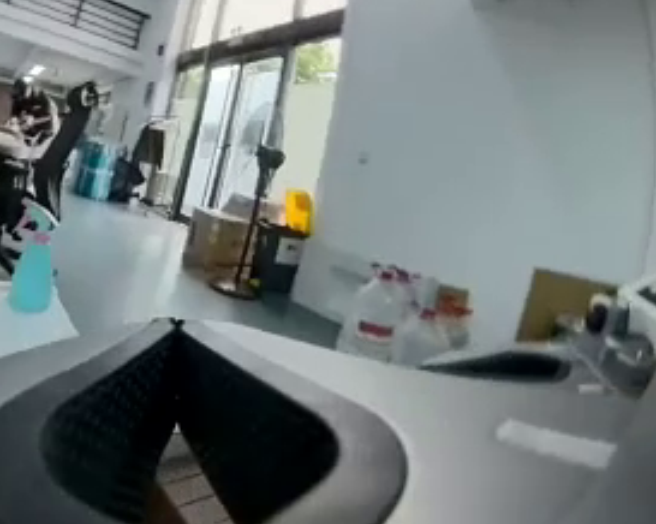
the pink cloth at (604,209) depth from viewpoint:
Not in this picture.
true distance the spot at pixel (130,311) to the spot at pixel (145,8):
617 cm.
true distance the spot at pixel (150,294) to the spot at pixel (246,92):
305 cm.
